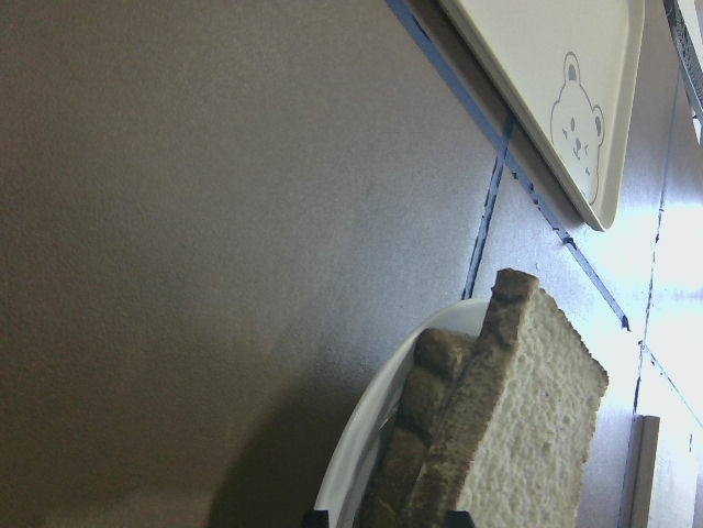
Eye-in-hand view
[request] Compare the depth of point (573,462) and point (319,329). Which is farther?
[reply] point (573,462)
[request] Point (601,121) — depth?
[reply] approx. 44.1 cm
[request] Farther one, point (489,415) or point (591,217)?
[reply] point (591,217)
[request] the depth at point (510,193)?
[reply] approx. 31.6 cm
